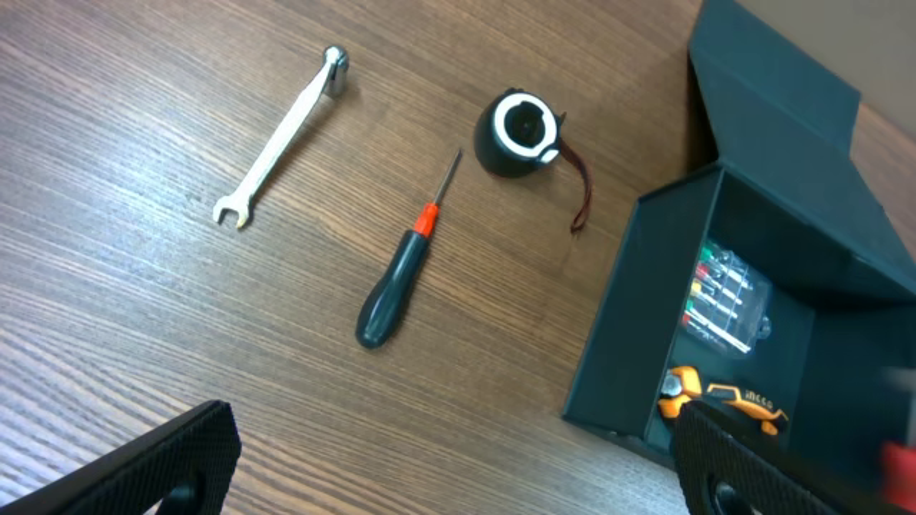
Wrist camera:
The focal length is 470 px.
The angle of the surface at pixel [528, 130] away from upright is 80°.
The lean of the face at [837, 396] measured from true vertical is 4°.
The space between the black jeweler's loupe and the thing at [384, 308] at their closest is 2.0 cm.
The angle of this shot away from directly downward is 20°.
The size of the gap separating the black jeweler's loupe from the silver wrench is 8.9 cm.
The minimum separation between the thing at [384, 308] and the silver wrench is 8.2 cm.
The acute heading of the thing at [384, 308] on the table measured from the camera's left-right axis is 64°.
